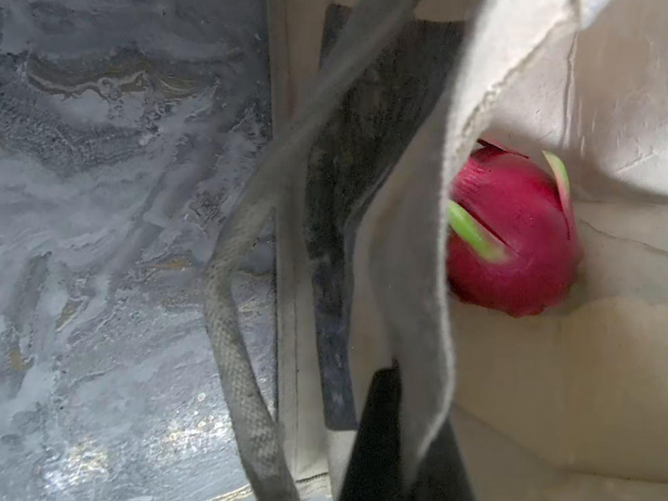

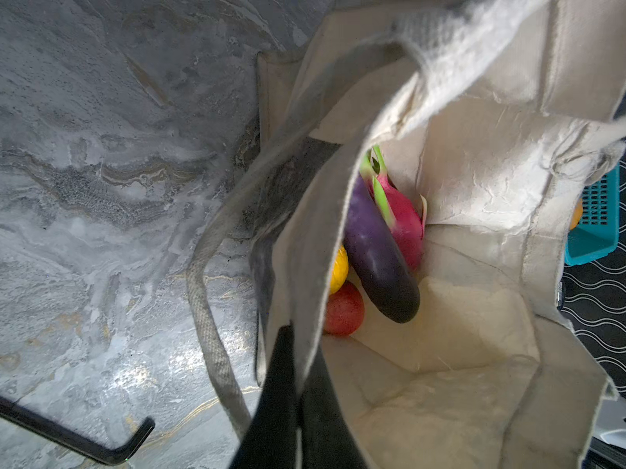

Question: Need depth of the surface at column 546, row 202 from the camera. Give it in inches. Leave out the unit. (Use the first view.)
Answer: 9.5

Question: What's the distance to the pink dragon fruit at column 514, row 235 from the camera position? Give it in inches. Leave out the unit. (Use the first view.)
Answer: 9.5

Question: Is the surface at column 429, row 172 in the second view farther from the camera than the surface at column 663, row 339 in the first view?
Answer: Yes

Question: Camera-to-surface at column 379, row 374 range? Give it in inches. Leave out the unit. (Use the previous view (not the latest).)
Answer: 3.4

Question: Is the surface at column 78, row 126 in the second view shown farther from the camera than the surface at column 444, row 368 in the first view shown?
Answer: Yes

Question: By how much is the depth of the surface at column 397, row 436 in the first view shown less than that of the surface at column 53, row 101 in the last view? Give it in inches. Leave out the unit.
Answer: 5.1

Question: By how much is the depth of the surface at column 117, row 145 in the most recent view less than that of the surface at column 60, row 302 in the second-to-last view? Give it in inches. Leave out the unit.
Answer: 1.5

